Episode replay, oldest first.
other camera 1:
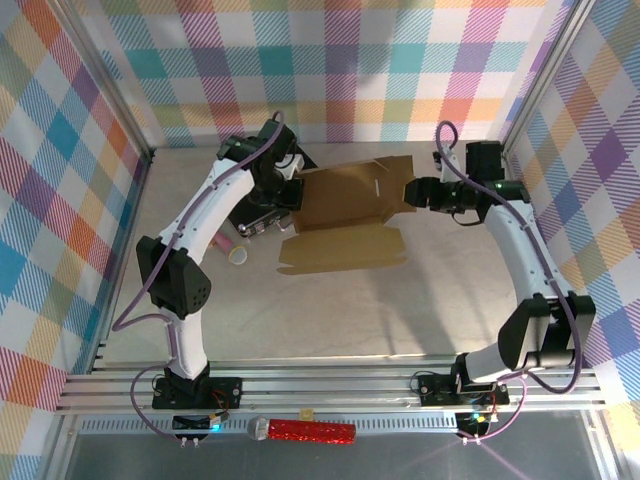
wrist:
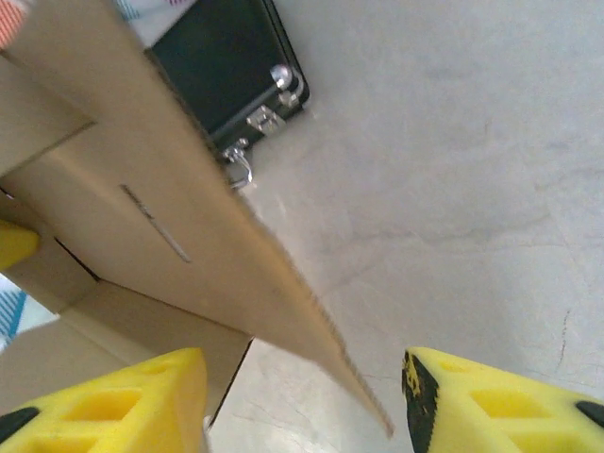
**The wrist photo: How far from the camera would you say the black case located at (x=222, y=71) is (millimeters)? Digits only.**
404

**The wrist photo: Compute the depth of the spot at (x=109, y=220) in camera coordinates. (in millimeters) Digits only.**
170

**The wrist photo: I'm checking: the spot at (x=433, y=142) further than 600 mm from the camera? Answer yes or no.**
no

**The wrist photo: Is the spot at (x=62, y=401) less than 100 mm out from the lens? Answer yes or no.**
yes

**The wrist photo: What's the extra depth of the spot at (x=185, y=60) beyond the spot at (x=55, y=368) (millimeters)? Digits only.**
207

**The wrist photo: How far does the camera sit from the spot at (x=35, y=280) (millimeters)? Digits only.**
273

